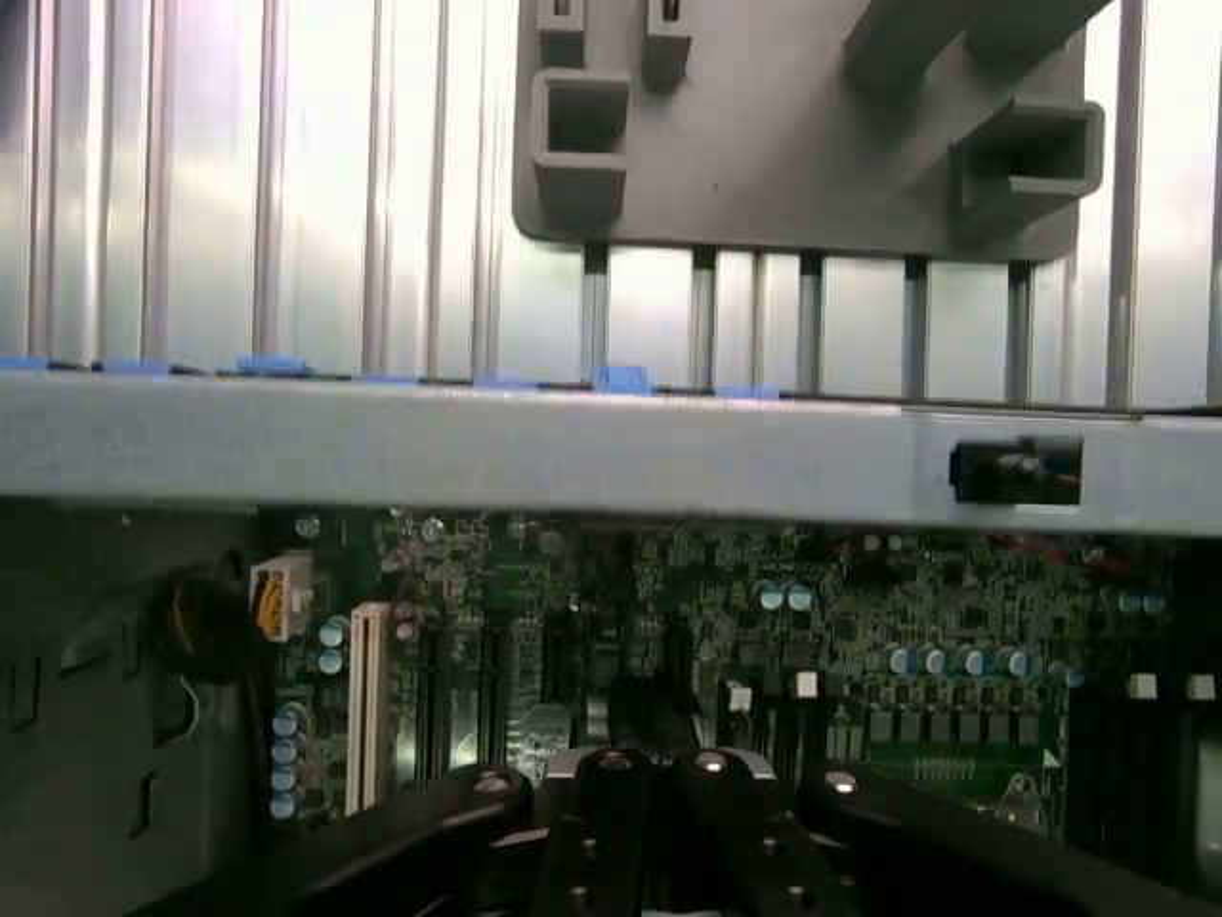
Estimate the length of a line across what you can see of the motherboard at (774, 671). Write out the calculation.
True span ≈ 27.9 cm
Edge pixels: (277, 669), (1090, 673)
Span in the image = √((1090 − 277)² + (673 − 669)²) = 813 px
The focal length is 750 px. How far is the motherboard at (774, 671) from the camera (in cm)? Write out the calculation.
Distance = focal length × true span / span in the image = 750 × 27.9 / 813 = 25.7 cm
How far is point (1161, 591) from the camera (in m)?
0.260
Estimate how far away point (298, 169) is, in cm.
26.7
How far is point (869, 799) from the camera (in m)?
0.097
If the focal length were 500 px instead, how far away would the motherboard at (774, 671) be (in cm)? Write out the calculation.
Distance = focal length × true span / span in the image = 500 × 27.9 / 813 = 17.2 cm
